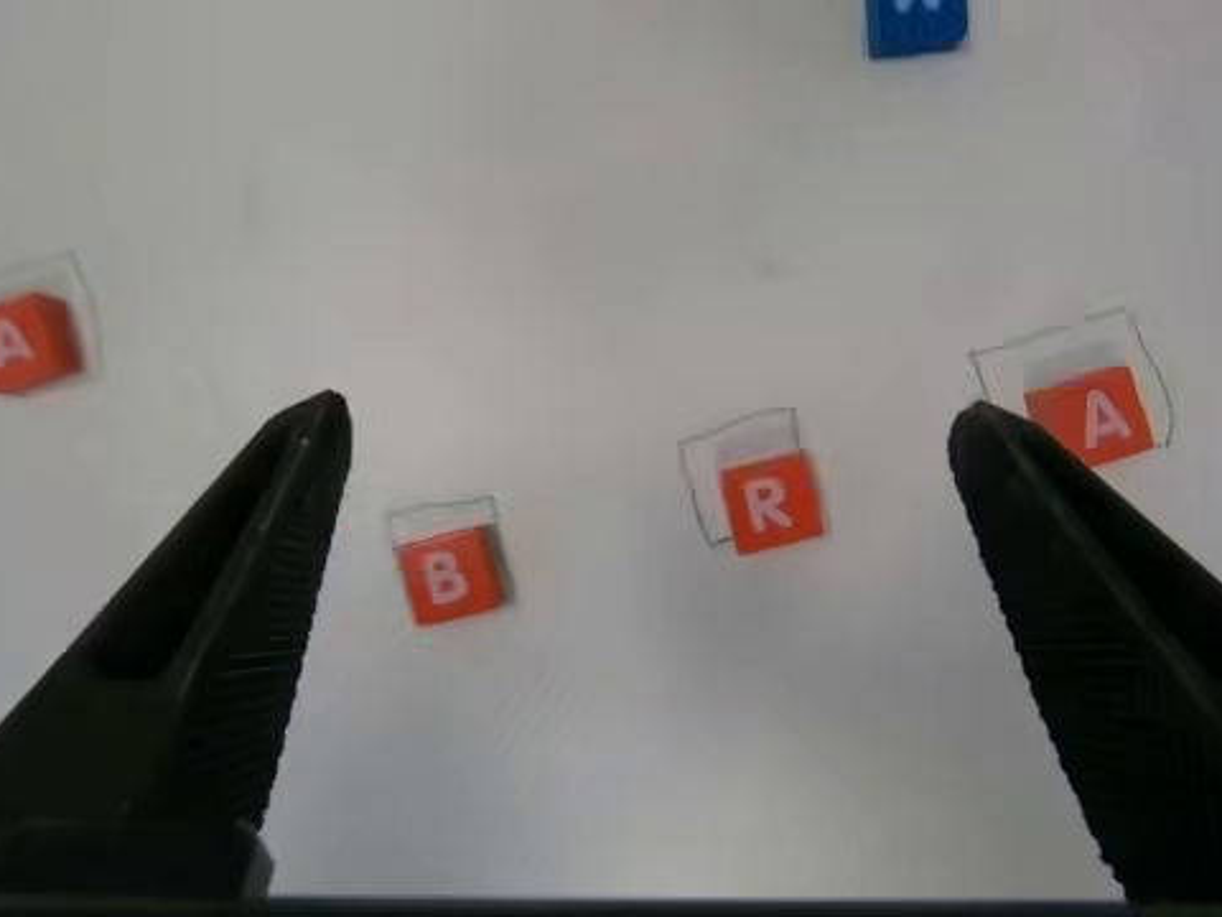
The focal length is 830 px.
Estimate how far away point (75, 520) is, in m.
0.31
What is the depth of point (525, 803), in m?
0.29
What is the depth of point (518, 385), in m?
0.30
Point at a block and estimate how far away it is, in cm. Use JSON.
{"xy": [21, 329], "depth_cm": 29.4}
